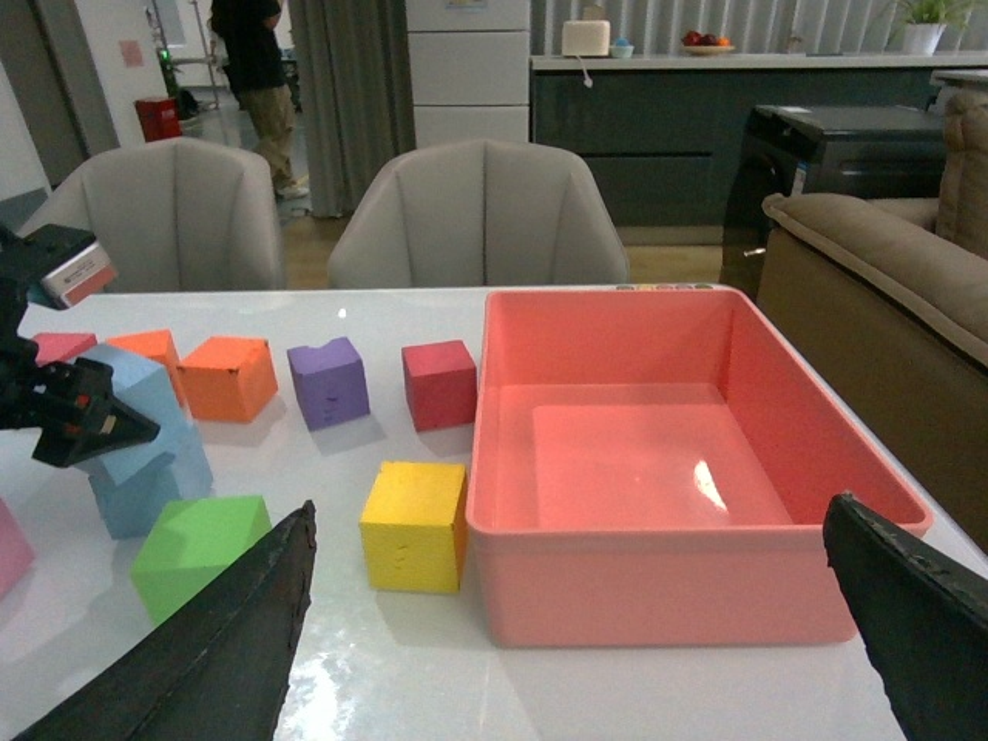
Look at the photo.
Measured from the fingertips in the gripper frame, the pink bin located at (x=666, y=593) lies 8.6 cm right, 20.4 cm down and 15.8 cm forward.
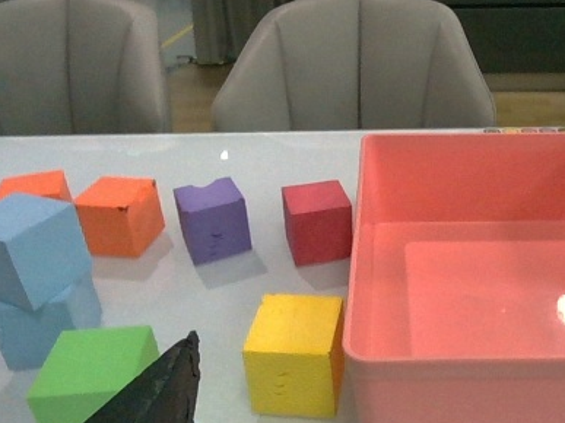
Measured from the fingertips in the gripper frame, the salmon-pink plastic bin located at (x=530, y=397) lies 8.4 cm right, 18.6 cm down and 15.9 cm forward.
